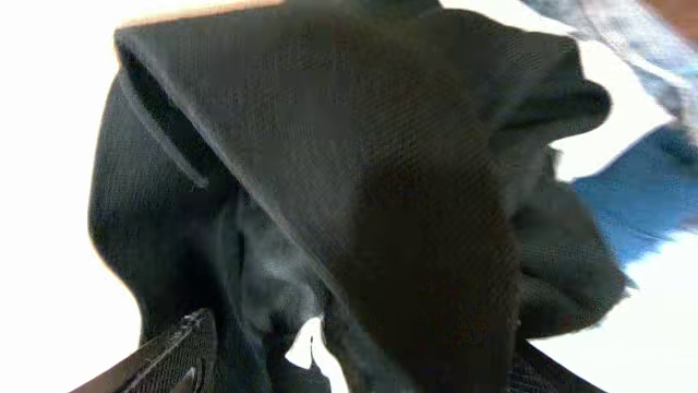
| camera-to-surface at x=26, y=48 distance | 224 mm |
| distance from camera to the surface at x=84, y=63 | 243 mm |
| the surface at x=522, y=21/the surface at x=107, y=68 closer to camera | the surface at x=522, y=21 |
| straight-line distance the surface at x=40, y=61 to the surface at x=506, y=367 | 311 mm |
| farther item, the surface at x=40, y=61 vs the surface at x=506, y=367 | the surface at x=40, y=61 |
